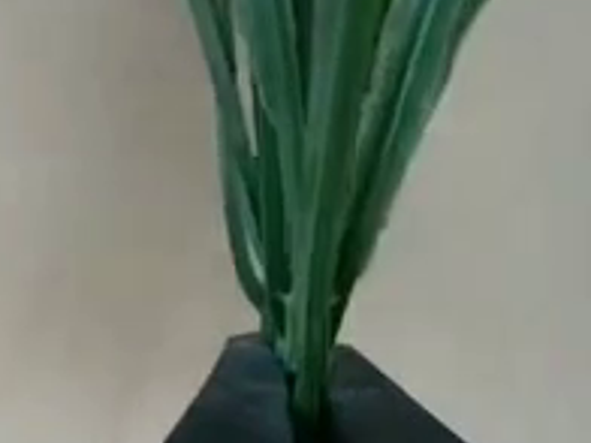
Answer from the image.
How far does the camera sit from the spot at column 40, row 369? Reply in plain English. The depth is 5.9 inches.
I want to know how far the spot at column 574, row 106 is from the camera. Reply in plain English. Somewhere near 6.3 inches.
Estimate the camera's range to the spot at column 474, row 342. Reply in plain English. Roughly 6.3 inches.
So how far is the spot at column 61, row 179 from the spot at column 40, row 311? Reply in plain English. It's about 0.8 inches.
